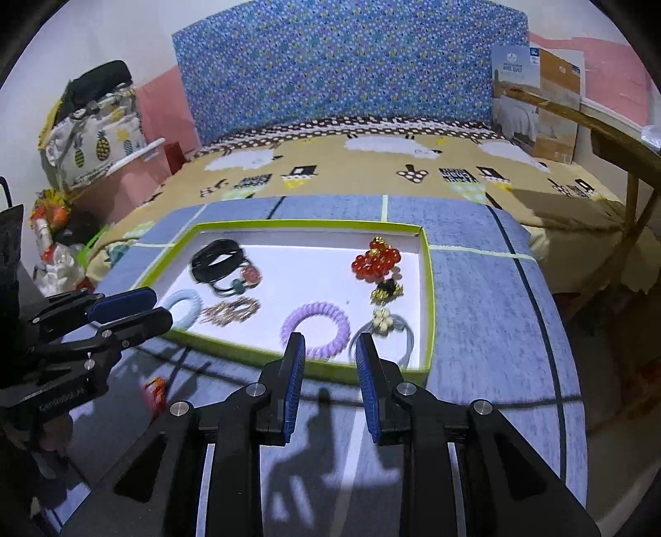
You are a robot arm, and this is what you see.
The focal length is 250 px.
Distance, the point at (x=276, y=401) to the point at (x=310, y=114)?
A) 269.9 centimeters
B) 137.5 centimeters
B
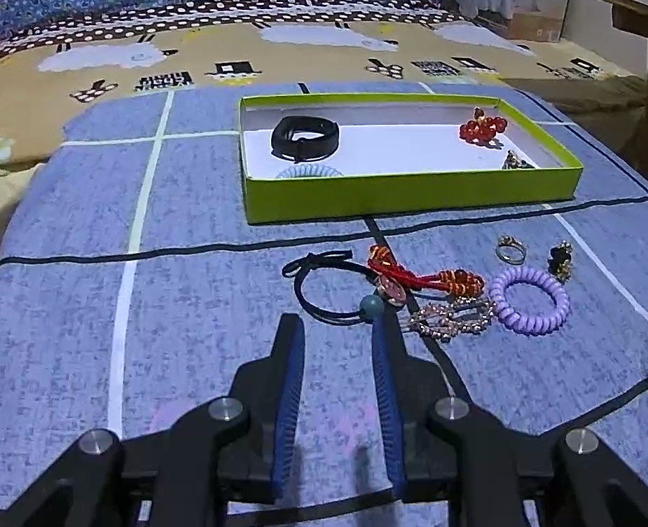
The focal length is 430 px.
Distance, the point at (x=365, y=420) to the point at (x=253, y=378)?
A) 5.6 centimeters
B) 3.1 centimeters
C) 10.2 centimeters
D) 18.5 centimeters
C
